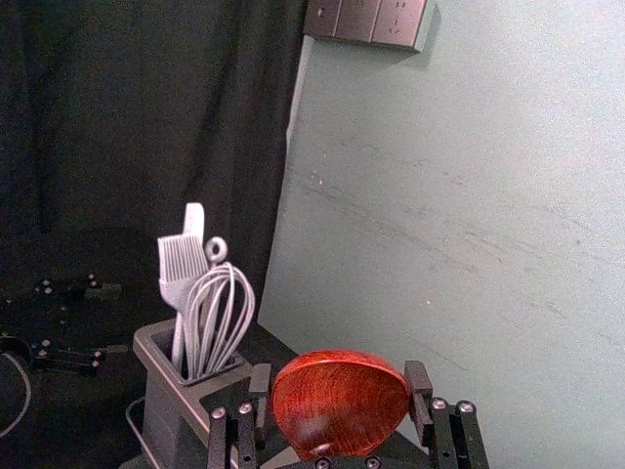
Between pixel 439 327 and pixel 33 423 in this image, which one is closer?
pixel 33 423

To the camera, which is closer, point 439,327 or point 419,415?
point 419,415

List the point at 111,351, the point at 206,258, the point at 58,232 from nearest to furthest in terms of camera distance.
the point at 206,258 → the point at 111,351 → the point at 58,232

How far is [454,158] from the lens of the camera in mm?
677

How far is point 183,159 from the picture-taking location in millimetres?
813

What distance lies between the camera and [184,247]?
0.27m

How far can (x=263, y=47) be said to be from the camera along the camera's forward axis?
31.32 inches

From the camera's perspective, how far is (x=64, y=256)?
0.67 m

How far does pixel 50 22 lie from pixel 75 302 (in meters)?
0.48

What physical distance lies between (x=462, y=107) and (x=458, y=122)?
0.03m

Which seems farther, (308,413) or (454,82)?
(454,82)

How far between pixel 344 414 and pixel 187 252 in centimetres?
17.0

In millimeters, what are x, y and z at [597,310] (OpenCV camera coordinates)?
(430, 113, 574)

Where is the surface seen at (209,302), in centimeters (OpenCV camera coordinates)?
(-7.8, 5.1, 29.4)

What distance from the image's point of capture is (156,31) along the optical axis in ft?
2.25

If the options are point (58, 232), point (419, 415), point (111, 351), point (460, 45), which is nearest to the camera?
point (419, 415)

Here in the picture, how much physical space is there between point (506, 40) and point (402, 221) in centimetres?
34.4

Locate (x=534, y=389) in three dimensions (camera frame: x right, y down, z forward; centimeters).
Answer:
(37.6, 26.0, 64.3)

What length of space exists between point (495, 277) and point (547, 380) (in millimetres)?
186

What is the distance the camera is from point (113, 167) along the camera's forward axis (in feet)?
2.46

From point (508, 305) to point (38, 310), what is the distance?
2.173ft

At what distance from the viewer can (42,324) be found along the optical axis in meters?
0.35

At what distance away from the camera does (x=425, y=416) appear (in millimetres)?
130
